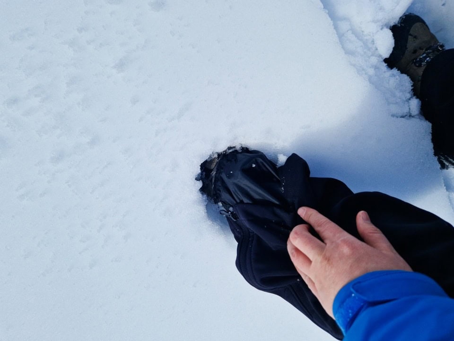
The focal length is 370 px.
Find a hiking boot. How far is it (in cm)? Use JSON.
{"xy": [413, 48], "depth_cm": 75.5}
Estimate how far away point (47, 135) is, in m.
0.69
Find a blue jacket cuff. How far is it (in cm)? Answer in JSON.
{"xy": [379, 292], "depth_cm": 37.8}
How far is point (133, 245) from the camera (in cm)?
74.8
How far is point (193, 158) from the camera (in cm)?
72.6
